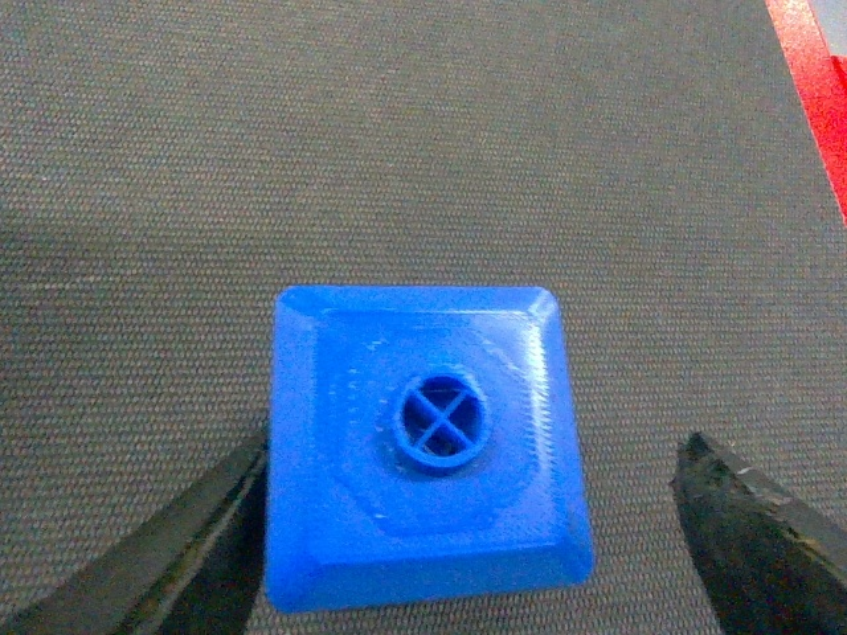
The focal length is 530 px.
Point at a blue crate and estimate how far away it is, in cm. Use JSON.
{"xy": [428, 472], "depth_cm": 7.1}
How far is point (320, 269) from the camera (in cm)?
14.0
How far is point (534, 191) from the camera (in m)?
0.162
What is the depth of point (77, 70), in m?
0.152
